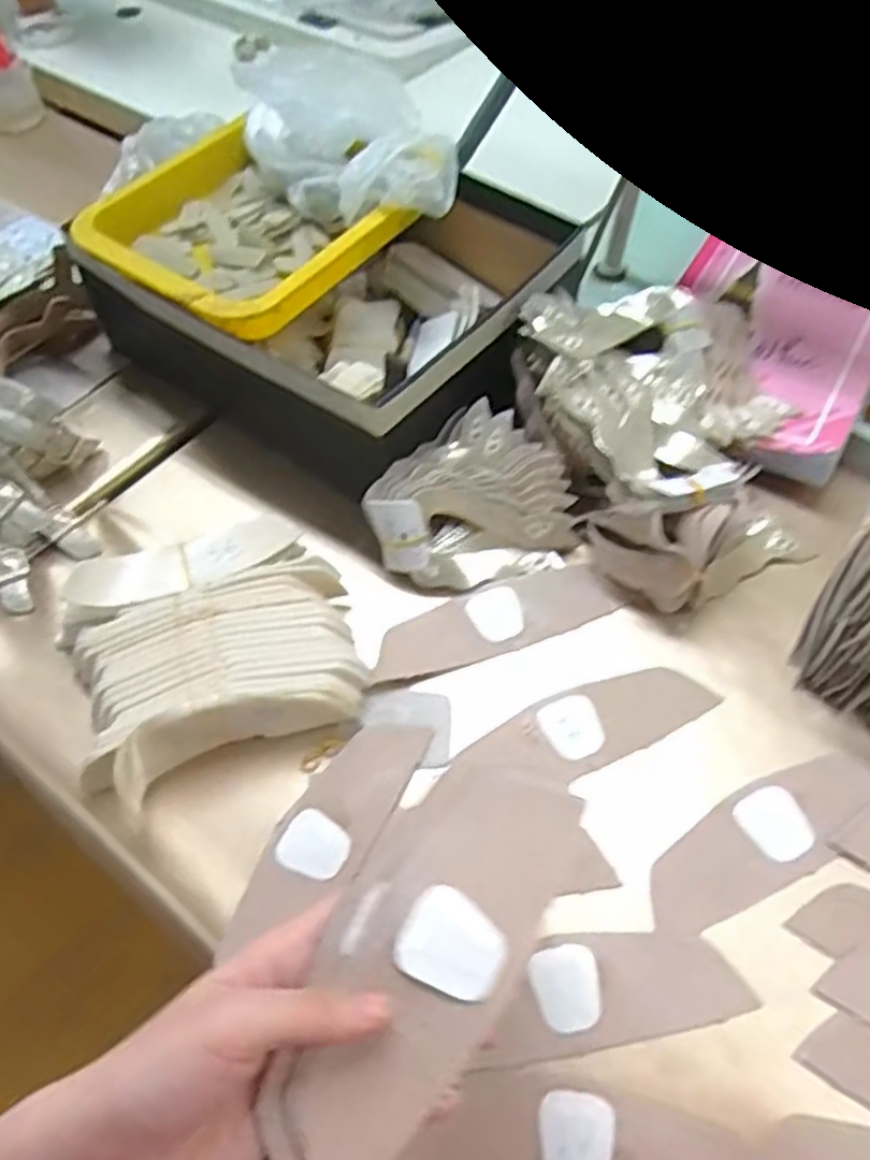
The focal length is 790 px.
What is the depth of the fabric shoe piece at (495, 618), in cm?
52.7
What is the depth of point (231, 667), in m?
0.482
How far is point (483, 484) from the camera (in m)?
0.524
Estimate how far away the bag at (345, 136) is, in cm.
61.1
